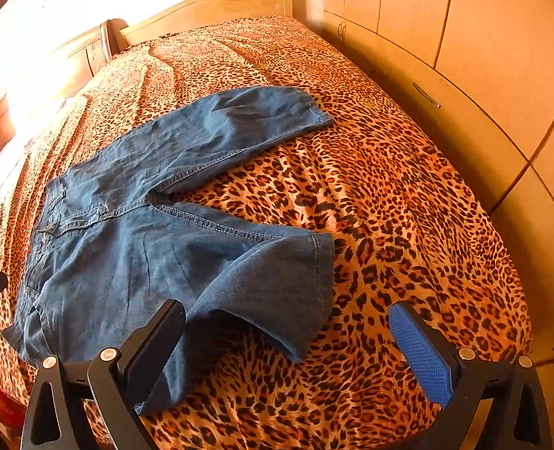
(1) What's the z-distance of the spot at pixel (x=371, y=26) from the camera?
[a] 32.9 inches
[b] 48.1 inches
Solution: [a]
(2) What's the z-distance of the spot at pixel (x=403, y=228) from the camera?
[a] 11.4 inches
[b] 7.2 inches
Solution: [a]
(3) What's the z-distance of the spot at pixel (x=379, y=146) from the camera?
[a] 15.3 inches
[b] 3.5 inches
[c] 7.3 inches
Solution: [a]
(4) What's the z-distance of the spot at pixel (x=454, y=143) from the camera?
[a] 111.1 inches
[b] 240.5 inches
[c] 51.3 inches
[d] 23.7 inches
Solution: [d]
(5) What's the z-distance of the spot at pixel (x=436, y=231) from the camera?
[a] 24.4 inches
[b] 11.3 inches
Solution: [b]
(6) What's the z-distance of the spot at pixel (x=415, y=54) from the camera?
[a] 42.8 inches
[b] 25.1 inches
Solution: [b]
